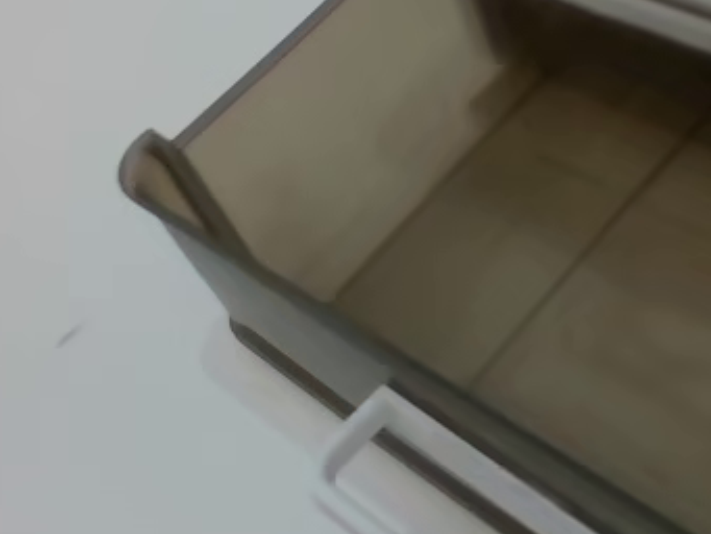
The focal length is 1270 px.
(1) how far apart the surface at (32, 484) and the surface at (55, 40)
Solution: roughly 20.8 cm
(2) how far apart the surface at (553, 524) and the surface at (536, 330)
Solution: roughly 12.3 cm
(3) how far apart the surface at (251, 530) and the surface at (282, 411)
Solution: roughly 4.0 cm
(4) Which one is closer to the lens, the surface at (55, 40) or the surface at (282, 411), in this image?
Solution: It looks like the surface at (282, 411) is nearer.
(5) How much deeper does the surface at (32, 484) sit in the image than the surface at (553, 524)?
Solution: Something like 12.6 cm.
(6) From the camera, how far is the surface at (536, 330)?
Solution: The surface at (536, 330) sits about 40.8 cm away.
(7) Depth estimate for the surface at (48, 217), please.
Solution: About 48.6 cm.
